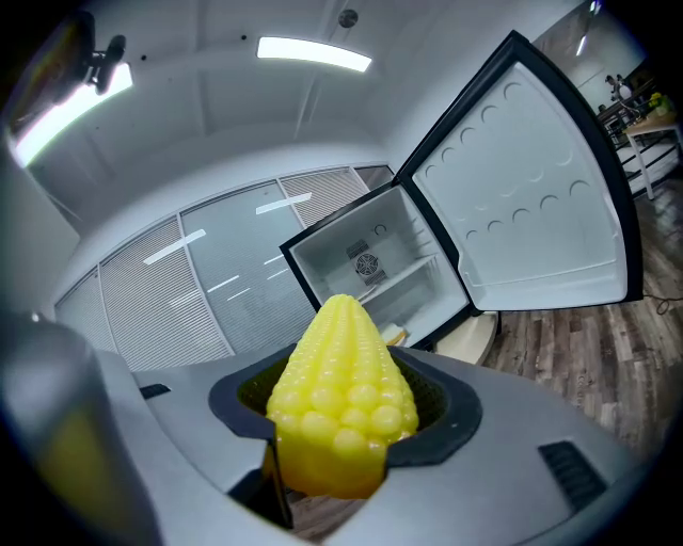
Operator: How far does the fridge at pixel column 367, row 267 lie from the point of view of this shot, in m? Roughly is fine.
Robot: around 0.64 m
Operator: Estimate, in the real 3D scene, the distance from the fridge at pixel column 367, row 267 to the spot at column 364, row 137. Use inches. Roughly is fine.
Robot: around 122 in
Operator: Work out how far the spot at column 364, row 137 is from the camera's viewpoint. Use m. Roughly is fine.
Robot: around 2.50 m
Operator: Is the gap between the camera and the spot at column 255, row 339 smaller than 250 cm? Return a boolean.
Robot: true
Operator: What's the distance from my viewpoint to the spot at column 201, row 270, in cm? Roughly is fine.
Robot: around 115 cm
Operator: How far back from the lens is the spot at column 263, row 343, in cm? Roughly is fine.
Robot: around 120 cm
